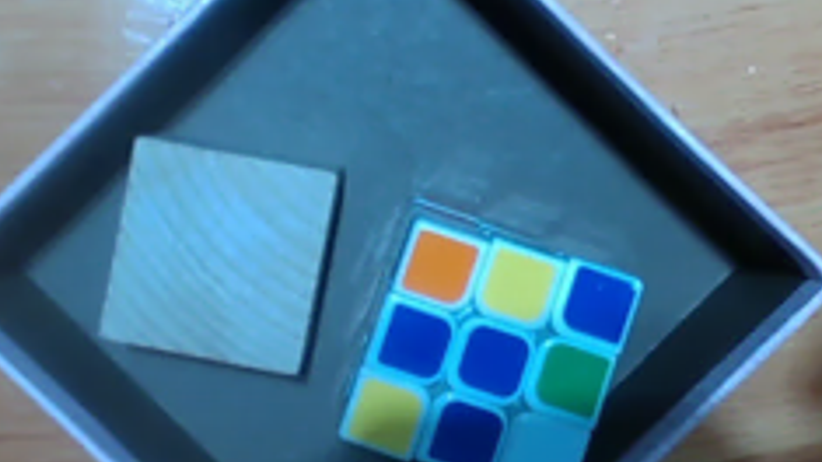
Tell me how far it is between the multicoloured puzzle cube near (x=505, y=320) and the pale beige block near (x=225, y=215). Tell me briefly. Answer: I get 2.7 in.
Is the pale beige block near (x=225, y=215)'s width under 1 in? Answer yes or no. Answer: no
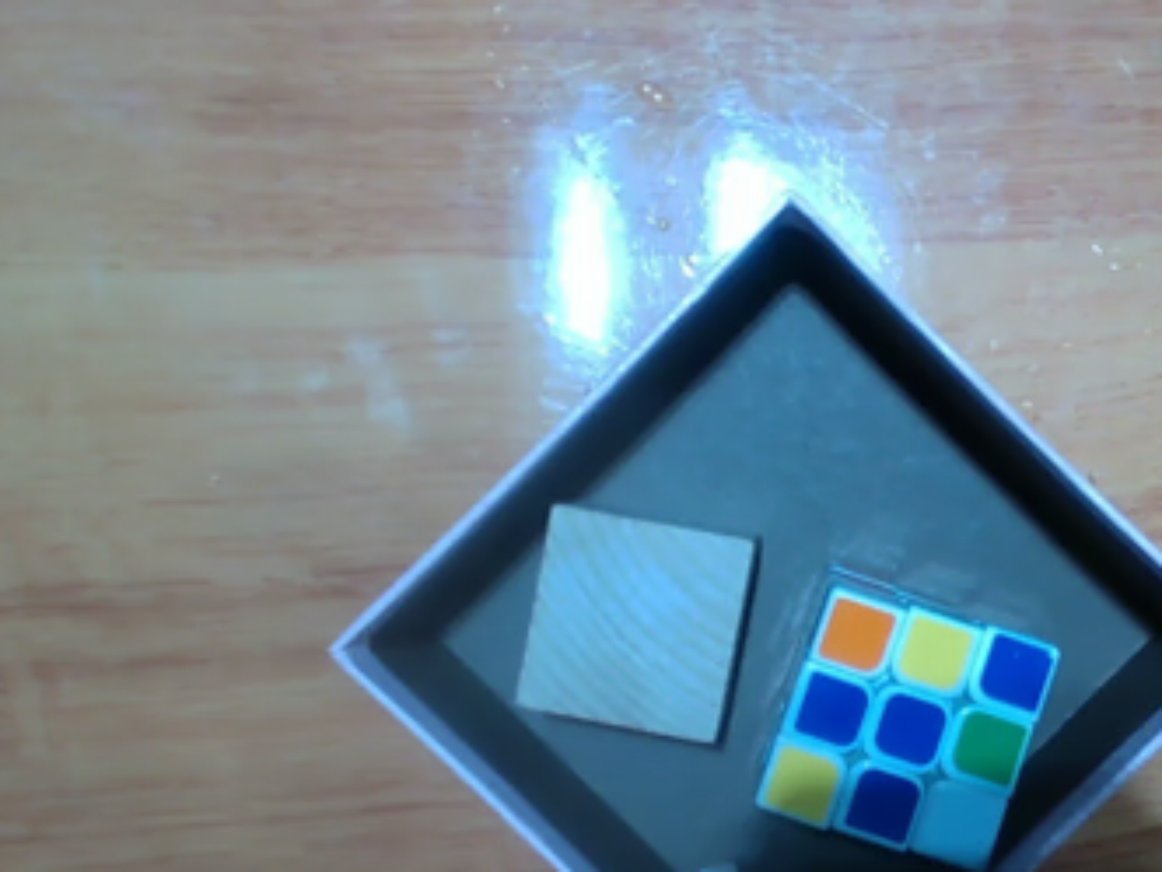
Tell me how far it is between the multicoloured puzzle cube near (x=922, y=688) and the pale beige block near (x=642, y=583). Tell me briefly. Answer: I get 2.7 in.
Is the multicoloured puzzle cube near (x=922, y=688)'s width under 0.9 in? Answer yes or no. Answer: no
